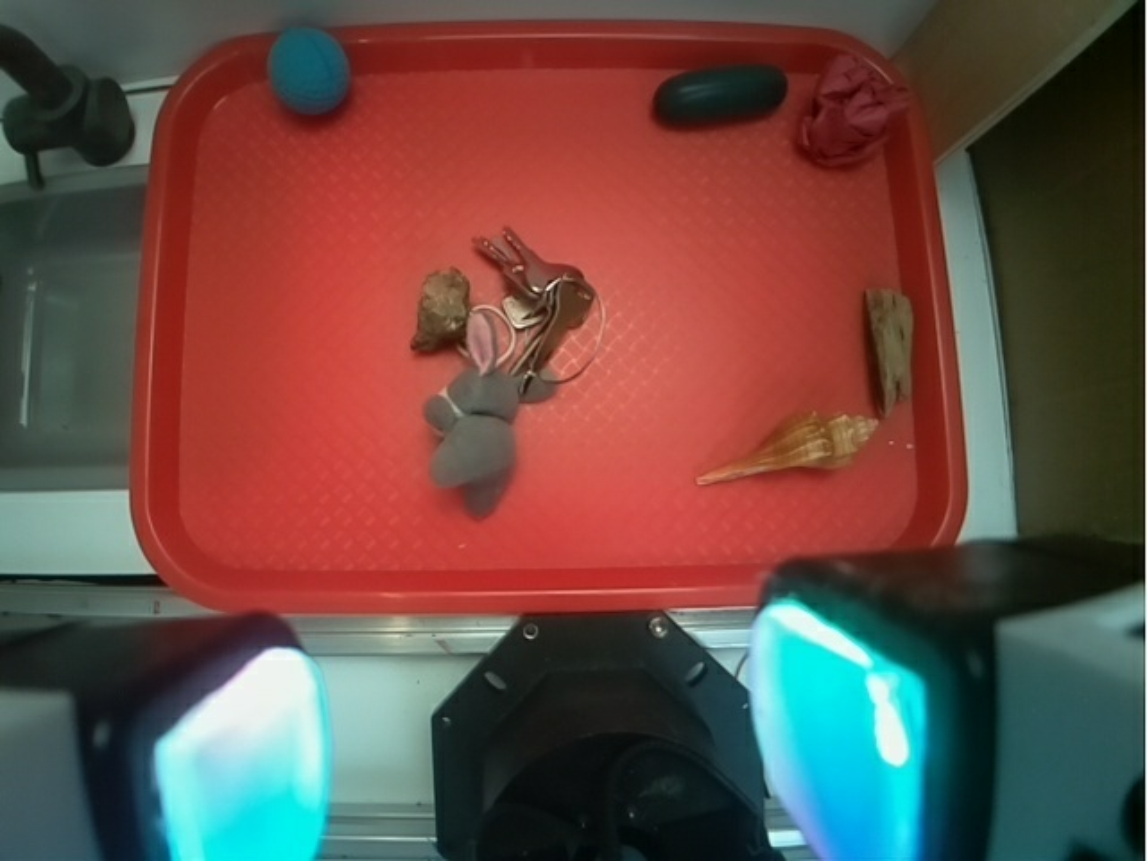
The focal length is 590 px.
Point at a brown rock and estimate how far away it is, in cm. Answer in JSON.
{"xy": [439, 309], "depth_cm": 26.7}
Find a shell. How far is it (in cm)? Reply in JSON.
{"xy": [798, 447], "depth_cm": 27.7}
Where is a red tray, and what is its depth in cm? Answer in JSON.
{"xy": [269, 359], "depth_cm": 29.4}
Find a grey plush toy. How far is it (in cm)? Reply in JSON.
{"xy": [479, 427], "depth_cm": 26.1}
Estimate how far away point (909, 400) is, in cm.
29.7
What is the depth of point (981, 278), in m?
0.306
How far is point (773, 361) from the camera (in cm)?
29.8
